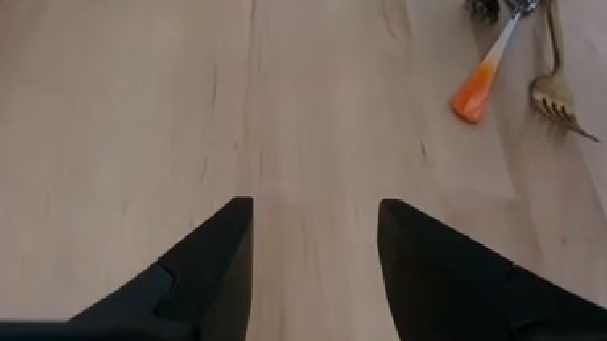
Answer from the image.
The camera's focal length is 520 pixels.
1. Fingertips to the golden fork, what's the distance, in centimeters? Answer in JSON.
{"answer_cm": 24.9}
